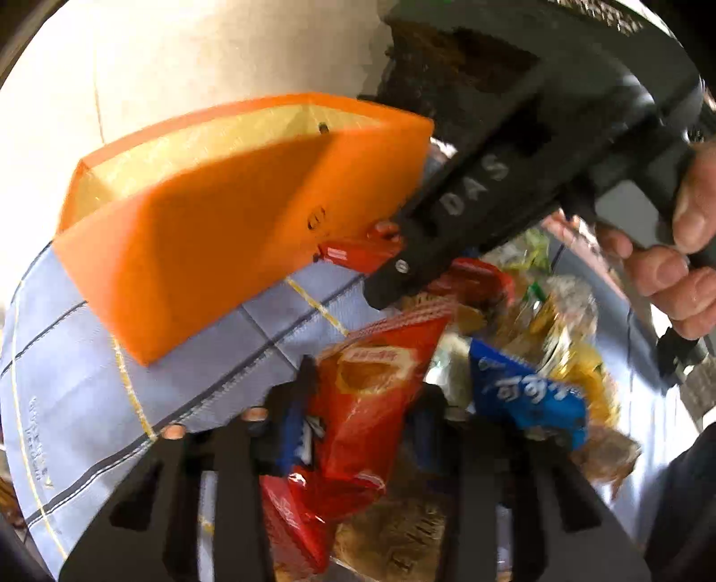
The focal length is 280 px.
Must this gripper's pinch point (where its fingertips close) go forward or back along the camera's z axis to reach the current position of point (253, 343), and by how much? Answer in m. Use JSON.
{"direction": "forward", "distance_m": 0.050}

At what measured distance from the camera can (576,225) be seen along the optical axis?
1.324ft

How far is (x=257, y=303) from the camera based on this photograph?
20.3cm

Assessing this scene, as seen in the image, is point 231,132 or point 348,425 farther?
point 231,132

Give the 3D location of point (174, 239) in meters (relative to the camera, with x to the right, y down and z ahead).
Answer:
(-0.094, -0.030, 0.120)

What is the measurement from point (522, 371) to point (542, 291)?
0.254 ft

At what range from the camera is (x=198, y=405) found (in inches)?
5.66

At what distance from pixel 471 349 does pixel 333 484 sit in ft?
0.33

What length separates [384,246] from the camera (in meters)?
0.15

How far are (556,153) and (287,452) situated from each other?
0.320 ft

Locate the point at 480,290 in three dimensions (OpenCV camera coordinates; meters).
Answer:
(0.055, -0.003, 0.112)

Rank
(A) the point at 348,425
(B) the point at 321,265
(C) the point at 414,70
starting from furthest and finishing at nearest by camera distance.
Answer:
1. (C) the point at 414,70
2. (B) the point at 321,265
3. (A) the point at 348,425

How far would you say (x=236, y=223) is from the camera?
14.8 cm

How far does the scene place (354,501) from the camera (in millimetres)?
85

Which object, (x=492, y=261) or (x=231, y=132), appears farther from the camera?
(x=231, y=132)

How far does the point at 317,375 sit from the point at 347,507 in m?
0.06

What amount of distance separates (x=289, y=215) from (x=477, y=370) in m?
0.15

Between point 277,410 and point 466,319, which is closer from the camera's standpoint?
point 277,410

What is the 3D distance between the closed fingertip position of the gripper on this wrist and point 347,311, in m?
0.08

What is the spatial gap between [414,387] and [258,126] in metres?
0.36

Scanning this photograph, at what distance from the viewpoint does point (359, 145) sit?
182 mm

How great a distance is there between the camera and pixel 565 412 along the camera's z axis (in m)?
0.10

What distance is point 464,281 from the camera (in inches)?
4.53

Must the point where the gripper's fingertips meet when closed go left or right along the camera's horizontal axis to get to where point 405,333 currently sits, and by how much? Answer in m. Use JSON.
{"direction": "right", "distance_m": 0.021}

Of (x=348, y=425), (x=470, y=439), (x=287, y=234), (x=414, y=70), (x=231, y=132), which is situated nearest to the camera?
(x=470, y=439)

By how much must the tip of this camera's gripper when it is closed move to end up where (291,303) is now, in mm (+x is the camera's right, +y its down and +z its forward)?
(-49, -29, 78)

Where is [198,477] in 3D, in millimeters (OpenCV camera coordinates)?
(-49, 57, 62)
